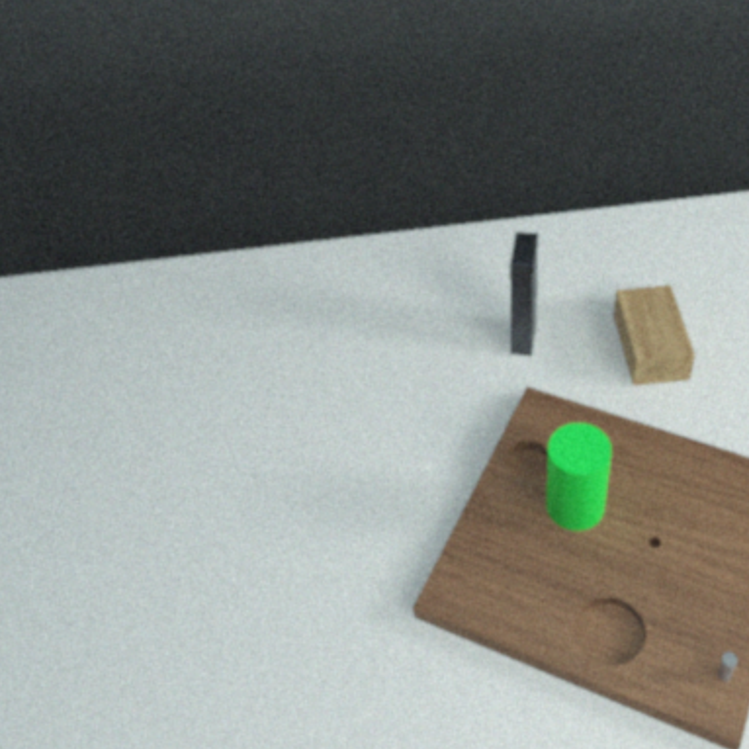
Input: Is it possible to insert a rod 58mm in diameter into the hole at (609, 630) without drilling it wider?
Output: no
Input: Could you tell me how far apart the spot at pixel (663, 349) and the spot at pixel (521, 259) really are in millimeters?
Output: 117mm
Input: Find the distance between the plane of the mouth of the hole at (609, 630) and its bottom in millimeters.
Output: 8mm
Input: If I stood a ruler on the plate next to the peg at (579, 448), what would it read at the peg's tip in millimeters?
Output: 60mm
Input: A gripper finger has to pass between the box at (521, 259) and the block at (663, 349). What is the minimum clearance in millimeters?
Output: 57mm
